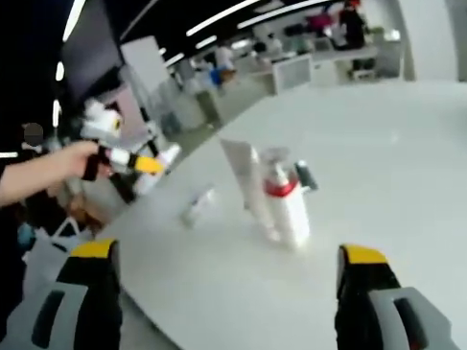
how wide would u say the small white bottle near x=284, y=194 is
=> Looks like 49 mm.
How far into the scene is the small white bottle near x=284, y=194, counting from the camera?
=> Somewhere near 237 mm.
